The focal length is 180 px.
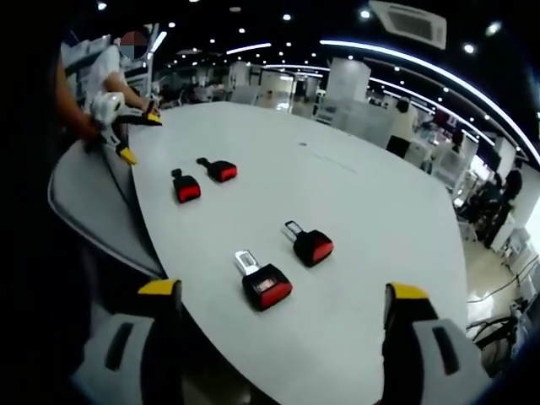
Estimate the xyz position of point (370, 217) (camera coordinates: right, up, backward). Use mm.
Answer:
(217, -22, -368)

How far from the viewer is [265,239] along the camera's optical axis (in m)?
0.285

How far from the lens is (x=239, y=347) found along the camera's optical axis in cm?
15.1

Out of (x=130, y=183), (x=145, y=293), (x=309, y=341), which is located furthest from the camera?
(x=130, y=183)

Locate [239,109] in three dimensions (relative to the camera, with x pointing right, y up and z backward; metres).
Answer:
(-0.308, 0.825, -1.318)

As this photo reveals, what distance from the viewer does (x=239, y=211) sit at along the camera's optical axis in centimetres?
32.9

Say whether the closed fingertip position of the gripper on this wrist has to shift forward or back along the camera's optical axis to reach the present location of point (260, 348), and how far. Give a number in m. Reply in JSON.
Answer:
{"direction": "forward", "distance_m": 0.029}

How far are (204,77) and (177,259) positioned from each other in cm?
626.0

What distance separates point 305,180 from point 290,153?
0.185 metres

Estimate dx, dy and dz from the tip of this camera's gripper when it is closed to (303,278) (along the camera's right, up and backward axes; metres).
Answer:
(0.035, -0.038, -0.112)

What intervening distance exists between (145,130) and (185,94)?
4.593 metres

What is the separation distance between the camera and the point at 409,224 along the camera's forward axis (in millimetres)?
367

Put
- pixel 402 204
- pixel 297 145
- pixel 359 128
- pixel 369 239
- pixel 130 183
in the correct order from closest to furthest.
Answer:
1. pixel 369 239
2. pixel 130 183
3. pixel 402 204
4. pixel 297 145
5. pixel 359 128

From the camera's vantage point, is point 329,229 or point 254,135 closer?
point 329,229

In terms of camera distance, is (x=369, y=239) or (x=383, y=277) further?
(x=369, y=239)

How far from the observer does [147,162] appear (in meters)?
0.451

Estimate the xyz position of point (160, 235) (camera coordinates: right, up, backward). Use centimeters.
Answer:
(-19.4, -4.8, -25.4)

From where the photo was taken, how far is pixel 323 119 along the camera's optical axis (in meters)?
2.945

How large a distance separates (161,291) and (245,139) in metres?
0.659

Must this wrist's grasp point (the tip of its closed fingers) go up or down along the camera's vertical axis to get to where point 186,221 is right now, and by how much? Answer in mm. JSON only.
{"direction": "up", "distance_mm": 37}

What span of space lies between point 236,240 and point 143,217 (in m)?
0.195

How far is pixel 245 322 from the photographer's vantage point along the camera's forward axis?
0.177 meters

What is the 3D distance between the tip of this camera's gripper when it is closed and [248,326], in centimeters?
9.8

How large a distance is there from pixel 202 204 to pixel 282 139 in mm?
497

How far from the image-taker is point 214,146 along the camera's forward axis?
0.576 m

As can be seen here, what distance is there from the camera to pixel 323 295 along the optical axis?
0.710 ft

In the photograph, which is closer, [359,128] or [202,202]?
[202,202]
